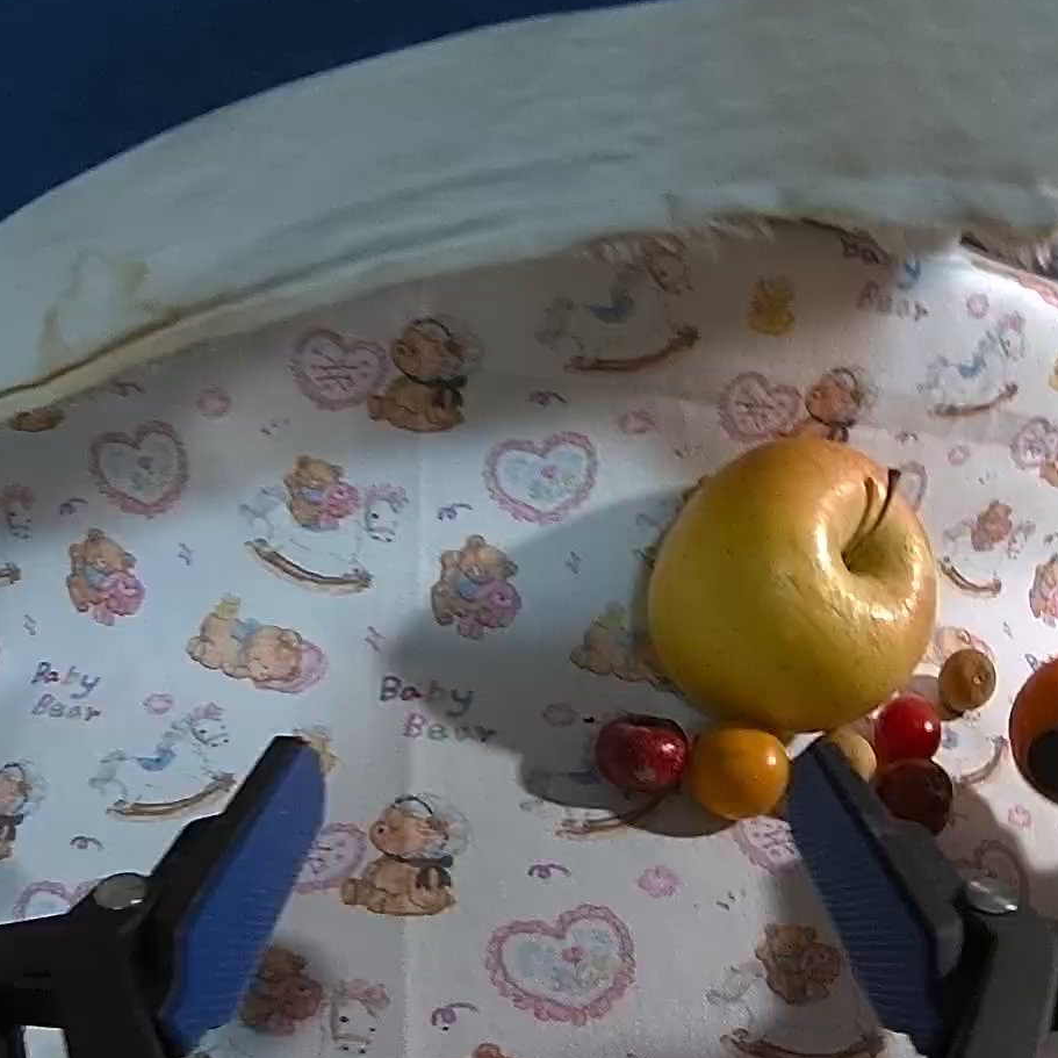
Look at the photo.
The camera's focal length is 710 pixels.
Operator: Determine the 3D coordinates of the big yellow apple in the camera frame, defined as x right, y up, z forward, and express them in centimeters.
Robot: (6.4, -0.4, 17.7)
